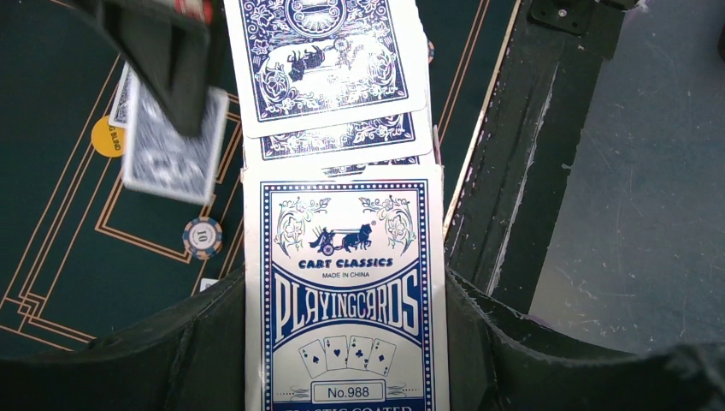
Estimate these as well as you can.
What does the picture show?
A blue and white playing card box with cards sliding out of it is held by a gripper above a dark green table with poker chips and other cards.

is the camera less than 7.2 inches away from the yellow disc at pixel (108, 137)
no

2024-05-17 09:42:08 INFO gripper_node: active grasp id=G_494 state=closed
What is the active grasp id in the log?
The active grasp id is G_494.

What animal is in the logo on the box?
A horse pulling a cart

Can you tell how far the point at (507, 231) is from the camera?
Approximately 16.1 inches.

Is the point at (338, 100) out past 4 inches from the camera?
yes

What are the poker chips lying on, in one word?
Table

